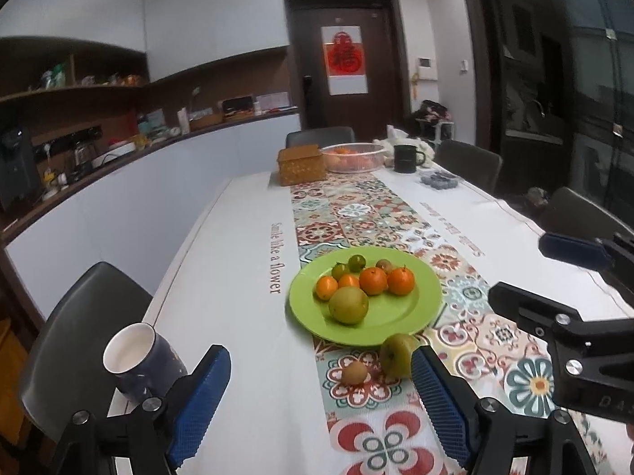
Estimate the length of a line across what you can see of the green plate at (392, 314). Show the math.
Physical span ≈ 21.6 cm
Opposite edges: (288, 296), (441, 296)
Span in pixels = 441 - 288 = 153 px
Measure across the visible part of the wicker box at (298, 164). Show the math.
Physical span ≈ 15.2 cm
Opposite edges: (278, 168), (323, 161)
Span in pixels = sqrt((323 - 278)^2 + (168 - 161)^2) = 46 px
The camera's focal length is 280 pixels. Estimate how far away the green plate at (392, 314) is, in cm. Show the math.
Depth = focal length * physical span / span in pixels = 280 * 21.6 / 153 = 39.5 cm
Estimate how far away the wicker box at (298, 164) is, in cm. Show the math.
Depth = focal length * physical span / span in pixels = 280 * 15.2 / 46 = 92.5 cm
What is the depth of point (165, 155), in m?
1.452
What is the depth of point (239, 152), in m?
1.780
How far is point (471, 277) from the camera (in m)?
0.411
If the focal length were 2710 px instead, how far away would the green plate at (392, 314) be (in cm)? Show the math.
Depth = focal length * physical span / span in pixels = 2710 * 21.6 / 153 = 382.6 cm
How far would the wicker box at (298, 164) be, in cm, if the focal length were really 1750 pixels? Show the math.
Depth = focal length * physical span / span in pixels = 1750 * 15.2 / 46 = 578.3 cm
